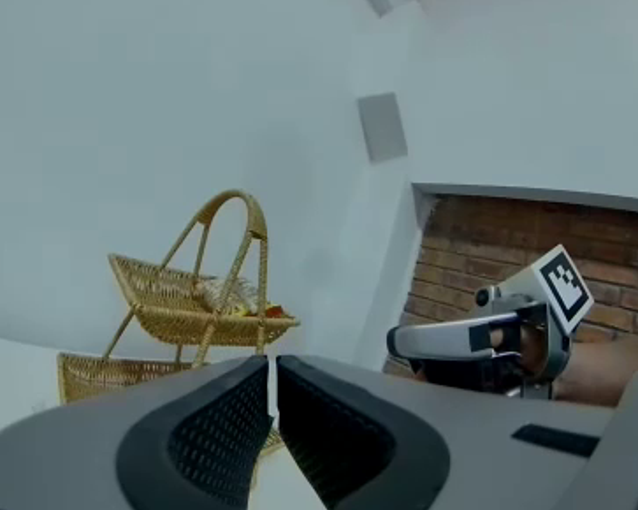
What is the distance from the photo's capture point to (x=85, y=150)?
1.079ft

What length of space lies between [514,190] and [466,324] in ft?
2.321

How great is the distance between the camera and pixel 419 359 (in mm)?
217

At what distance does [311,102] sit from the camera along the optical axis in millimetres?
690

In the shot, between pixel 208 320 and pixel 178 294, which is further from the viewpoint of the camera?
pixel 178 294

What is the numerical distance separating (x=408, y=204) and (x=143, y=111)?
820 millimetres

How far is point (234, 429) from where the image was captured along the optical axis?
0.089m

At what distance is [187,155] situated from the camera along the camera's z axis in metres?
0.474

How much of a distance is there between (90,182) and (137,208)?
0.102 meters

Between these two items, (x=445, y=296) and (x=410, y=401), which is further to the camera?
(x=445, y=296)

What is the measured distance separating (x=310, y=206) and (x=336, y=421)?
70.4cm

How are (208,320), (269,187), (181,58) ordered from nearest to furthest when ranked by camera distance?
(208,320)
(181,58)
(269,187)

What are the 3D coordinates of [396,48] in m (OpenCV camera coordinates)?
(0.304, -0.720, 0.789)

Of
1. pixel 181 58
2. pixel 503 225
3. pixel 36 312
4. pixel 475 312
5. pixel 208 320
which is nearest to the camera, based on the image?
pixel 208 320

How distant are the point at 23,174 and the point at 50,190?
0.054 meters

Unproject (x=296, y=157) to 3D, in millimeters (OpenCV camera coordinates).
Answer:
(-57, -264, 687)

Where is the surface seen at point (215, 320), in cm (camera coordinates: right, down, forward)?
(-8.9, 6.0, 22.0)

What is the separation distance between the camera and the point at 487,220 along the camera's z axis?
2.777 feet

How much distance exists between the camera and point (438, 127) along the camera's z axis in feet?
2.718

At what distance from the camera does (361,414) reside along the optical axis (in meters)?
0.072

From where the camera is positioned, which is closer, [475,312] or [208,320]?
[208,320]

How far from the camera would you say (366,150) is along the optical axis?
90.6cm

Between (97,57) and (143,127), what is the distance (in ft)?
0.533
